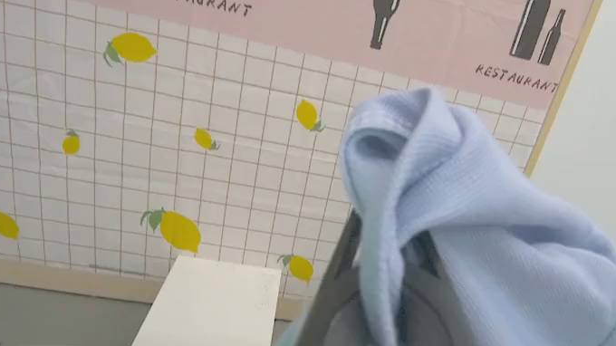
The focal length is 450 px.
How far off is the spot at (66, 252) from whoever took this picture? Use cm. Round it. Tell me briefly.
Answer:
The camera is separated from the spot at (66, 252) by 96 cm.
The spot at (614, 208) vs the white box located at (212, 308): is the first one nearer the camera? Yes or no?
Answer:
No.
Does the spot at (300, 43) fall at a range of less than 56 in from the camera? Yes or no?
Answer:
Yes.
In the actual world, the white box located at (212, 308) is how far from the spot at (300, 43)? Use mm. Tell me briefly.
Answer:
Going straight from the white box located at (212, 308) to the spot at (300, 43) covers 509 mm.
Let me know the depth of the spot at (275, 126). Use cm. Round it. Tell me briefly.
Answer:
Looking through the camera, the spot at (275, 126) is about 84 cm away.
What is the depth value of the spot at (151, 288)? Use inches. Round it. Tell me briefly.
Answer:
The distance between the lens and the spot at (151, 288) is 39 in.
